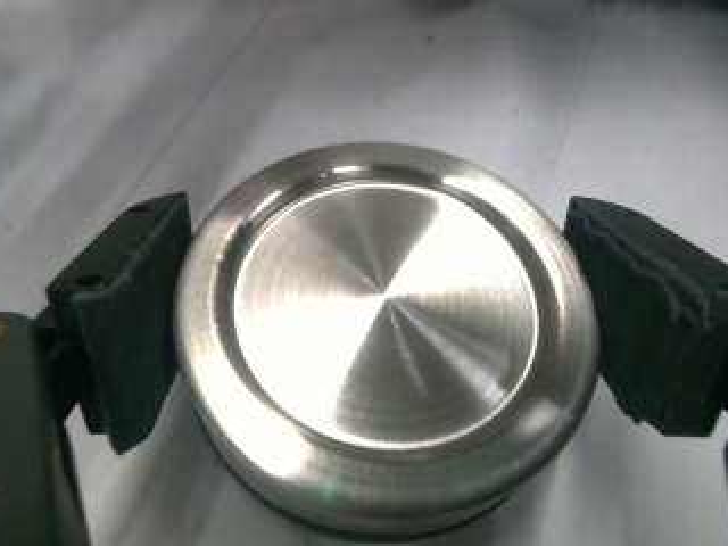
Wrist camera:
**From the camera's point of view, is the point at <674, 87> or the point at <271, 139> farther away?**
the point at <674, 87>

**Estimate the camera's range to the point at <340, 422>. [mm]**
72 millimeters

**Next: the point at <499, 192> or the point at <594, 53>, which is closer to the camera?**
the point at <499, 192>

